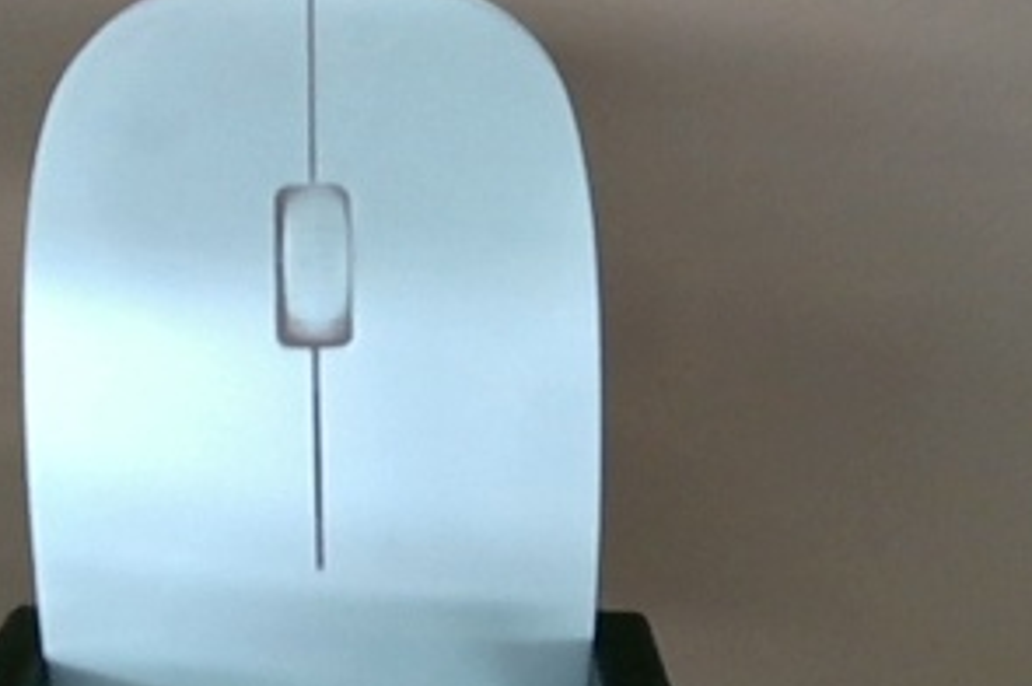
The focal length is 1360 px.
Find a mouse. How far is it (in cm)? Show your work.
Position in the image: (309, 323)
Edges: (26, 444), (599, 444)
Size in pixels = 599 − 26 = 573 px
True size ≈ 5.7 cm
Distance = focal length × true size ÷ size in pixels = 1360 × 5.7 ÷ 573 = 13.5 cm
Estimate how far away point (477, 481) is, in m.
0.136
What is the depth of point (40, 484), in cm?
13.3
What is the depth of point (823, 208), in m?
0.231
